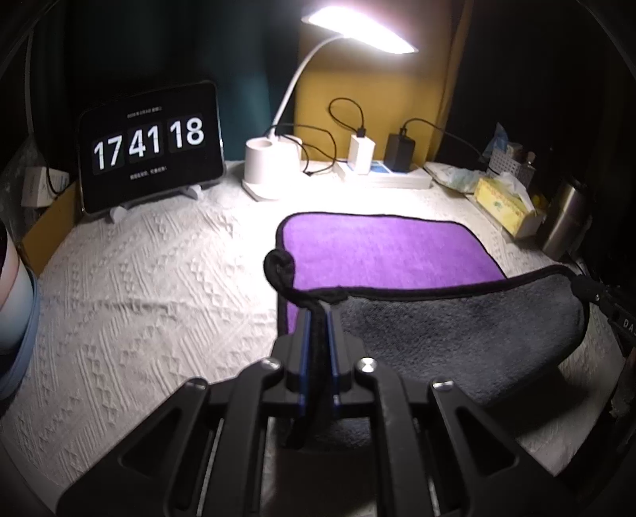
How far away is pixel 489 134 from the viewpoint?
0.443 m

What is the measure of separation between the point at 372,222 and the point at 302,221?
0.305 feet

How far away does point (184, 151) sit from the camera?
12.29 inches

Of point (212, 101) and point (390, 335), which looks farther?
point (212, 101)

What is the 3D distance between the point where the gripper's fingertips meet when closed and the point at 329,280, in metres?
0.109

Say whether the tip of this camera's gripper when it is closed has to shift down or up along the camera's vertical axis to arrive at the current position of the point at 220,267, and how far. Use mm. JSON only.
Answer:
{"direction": "up", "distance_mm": 24}

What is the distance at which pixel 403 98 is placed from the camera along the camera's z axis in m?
0.353

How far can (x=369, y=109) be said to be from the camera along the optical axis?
375 mm

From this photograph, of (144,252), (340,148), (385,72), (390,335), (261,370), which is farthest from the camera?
(340,148)

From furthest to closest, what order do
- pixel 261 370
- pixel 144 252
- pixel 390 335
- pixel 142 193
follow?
1. pixel 142 193
2. pixel 144 252
3. pixel 390 335
4. pixel 261 370

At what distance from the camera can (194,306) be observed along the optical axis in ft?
0.652

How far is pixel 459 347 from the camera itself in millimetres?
131

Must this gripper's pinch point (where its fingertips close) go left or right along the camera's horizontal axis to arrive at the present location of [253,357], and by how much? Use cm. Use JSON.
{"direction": "left", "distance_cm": 4.9}

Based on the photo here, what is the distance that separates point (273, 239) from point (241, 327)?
0.386 feet

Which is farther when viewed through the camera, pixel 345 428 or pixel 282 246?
pixel 282 246

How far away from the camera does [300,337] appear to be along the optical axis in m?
0.097

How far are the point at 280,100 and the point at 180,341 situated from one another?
1.290ft

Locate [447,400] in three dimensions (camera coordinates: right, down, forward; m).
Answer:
(0.039, 0.043, 0.055)

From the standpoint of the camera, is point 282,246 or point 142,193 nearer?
point 282,246

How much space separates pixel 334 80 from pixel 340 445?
0.459 meters

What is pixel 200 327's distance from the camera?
0.185 metres

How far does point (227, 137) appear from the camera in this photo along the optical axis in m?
0.376

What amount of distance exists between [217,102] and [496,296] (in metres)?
0.450

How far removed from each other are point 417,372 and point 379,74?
16.98 inches

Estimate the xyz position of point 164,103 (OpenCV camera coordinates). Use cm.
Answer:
(-24.0, -24.3, 27.3)

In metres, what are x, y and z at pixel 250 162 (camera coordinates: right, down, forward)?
(-0.099, -0.141, 0.336)

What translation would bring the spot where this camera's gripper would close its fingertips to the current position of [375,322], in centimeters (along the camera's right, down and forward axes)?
(3.4, 0.3, 0.4)
